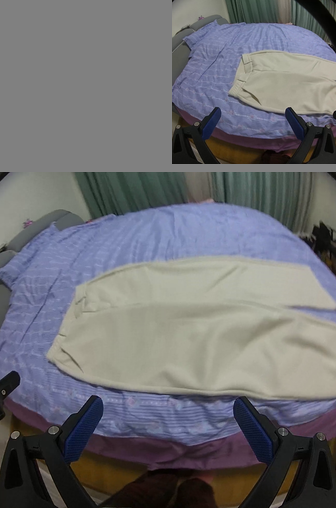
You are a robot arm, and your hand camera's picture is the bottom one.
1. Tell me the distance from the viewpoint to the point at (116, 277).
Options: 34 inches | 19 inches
19 inches
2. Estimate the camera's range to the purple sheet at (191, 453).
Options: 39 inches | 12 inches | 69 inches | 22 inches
12 inches
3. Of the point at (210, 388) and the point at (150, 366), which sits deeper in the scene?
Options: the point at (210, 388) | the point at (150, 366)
the point at (150, 366)
